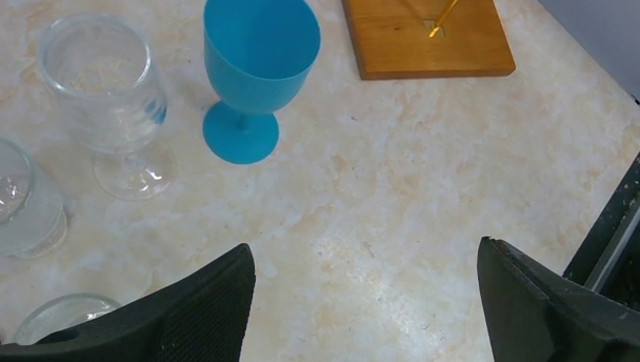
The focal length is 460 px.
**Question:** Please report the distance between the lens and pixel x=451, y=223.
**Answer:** 0.497 metres.

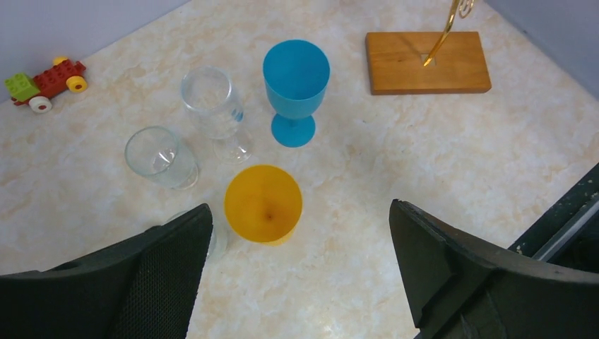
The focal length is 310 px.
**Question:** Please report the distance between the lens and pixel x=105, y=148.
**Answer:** 0.499 metres.

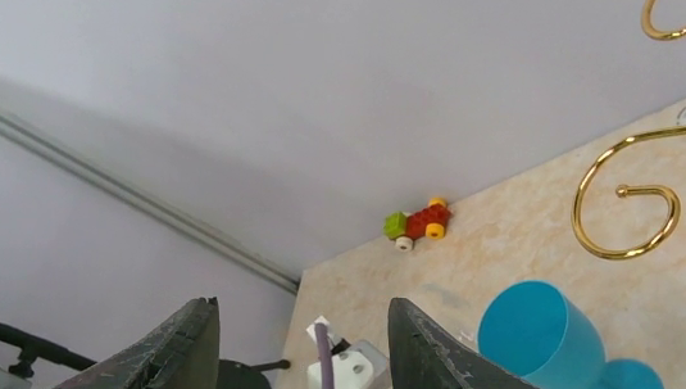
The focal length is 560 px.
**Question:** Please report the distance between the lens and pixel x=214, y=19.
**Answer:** 0.686 metres.

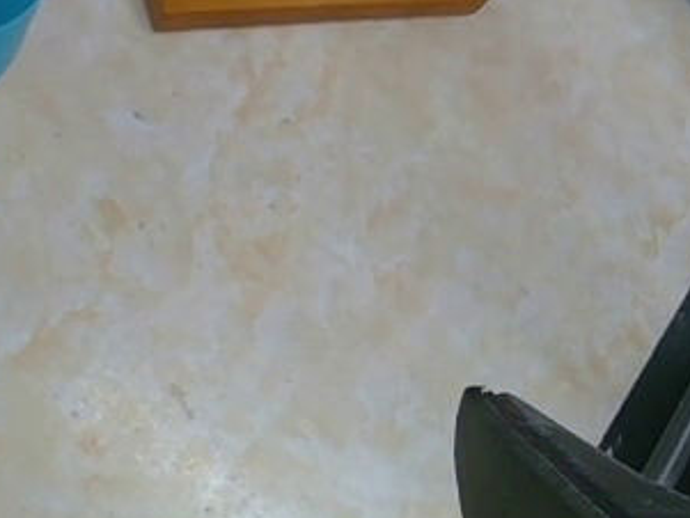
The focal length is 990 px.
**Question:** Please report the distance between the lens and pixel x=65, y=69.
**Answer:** 0.491 metres.

